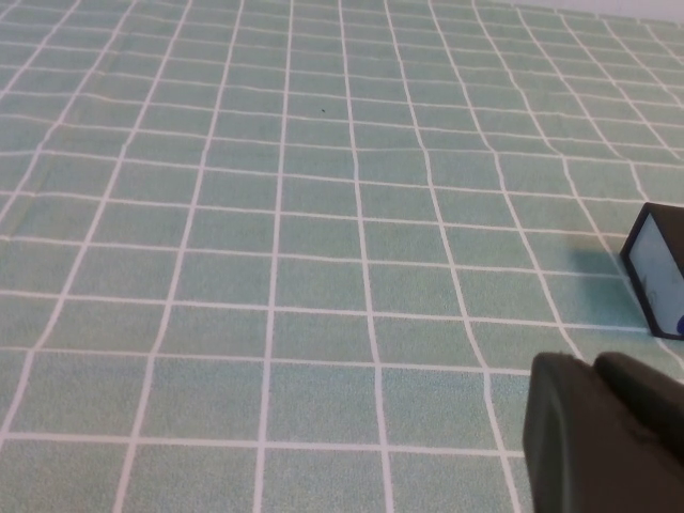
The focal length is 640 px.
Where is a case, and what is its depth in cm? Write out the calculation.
Position in the image: (657, 273)
Opposite edges: (651, 203), (651, 332)
Apparent span = 332 - 203 = 129 px
Actual span ~ 7.2 cm
Distance = focal length * actual span / apparent span = 640 * 7.2 / 129 = 35.7 cm
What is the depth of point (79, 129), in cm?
43.0
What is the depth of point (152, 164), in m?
0.41
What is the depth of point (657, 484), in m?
0.07
